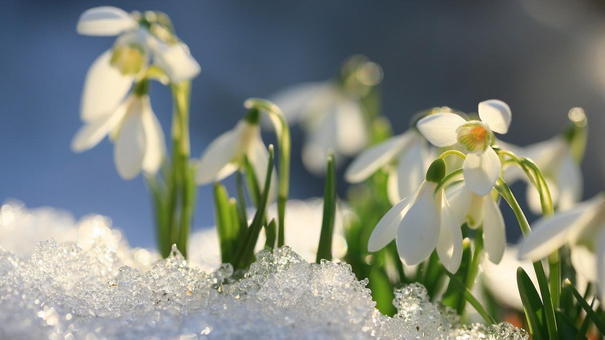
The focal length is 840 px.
**Question:** For the snowdrop flower at pixel <129, 56>, is its width over 3 cm?
**Answer:** Yep.

**Question:** How far away from the viewer does the green flower stem at pixel <181, 168> sit in centimetres?
**Answer:** 34.0 cm.

